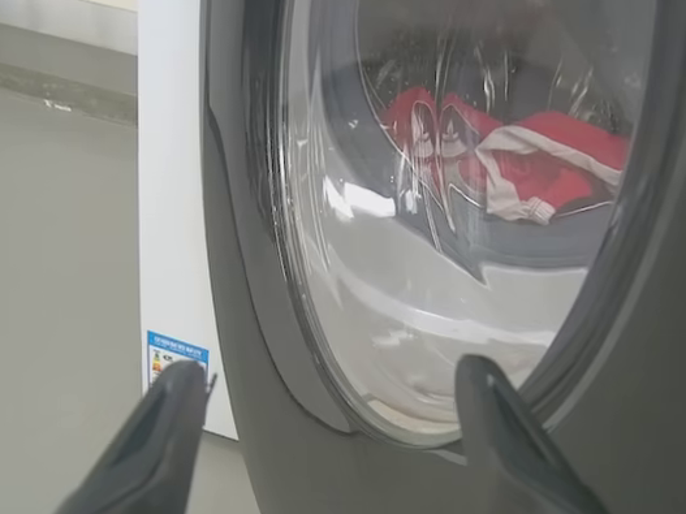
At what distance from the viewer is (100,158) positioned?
116.1cm

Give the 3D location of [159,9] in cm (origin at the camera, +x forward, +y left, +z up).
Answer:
(46.9, 13.5, 18.2)

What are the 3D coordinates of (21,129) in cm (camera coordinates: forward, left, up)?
(119.0, 60.7, 24.0)

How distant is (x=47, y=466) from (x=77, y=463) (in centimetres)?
3.0

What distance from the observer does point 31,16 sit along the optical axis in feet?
4.114

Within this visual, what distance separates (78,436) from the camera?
27.40 inches

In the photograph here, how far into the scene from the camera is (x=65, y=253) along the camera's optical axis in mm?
938

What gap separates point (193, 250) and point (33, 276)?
450 mm

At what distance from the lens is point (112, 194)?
1068 mm

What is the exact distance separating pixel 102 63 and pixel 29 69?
0.443ft

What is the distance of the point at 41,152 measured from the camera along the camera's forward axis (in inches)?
45.04

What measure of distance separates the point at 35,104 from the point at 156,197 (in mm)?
871

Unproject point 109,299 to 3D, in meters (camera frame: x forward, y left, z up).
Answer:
(0.872, 0.322, -0.060)

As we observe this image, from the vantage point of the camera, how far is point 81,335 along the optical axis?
0.822m

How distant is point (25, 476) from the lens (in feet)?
2.101

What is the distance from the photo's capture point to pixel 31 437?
2.241 feet
